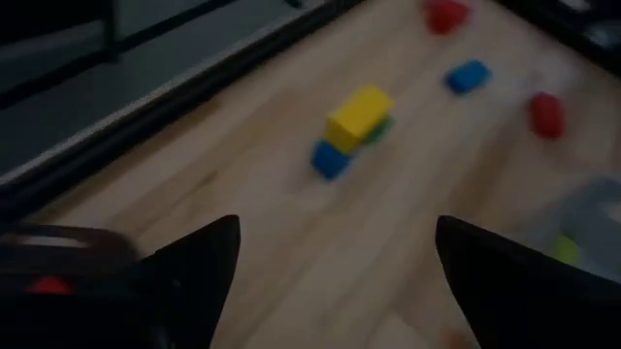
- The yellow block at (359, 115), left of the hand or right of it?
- That's right.
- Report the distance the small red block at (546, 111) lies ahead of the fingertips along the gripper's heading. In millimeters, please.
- Around 297 millimeters to go.
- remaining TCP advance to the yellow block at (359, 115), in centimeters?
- Around 16.8 centimeters to go.
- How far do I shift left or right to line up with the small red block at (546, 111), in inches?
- 11.0 inches to the right.
